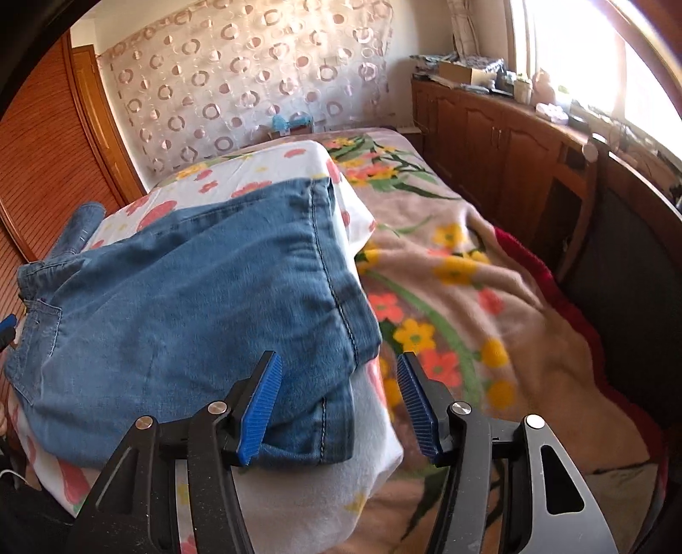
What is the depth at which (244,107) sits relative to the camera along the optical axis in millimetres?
1526

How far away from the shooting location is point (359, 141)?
1.087 m

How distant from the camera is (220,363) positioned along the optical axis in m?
0.132

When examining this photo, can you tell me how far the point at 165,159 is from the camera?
5.491 ft

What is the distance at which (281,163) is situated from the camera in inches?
12.45

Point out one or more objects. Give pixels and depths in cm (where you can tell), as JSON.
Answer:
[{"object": "pants", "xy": [192, 307], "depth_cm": 15.6}, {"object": "flowered blanket", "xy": [469, 277]}]

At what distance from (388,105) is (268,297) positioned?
2038mm

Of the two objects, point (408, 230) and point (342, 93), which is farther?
point (342, 93)

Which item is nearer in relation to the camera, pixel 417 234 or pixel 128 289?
pixel 128 289

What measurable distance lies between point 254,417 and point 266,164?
335 mm

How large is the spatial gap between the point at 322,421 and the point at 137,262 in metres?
0.226

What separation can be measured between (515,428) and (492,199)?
1.322 metres

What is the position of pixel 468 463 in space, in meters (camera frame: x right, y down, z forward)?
(0.033, 0.043, 0.051)

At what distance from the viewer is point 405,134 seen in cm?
165.5

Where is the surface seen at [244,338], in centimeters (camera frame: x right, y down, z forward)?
(-5.2, 2.6, 14.0)

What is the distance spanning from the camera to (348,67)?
136.2 centimetres

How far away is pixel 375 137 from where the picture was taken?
1116 mm

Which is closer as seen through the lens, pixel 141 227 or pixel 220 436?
pixel 220 436
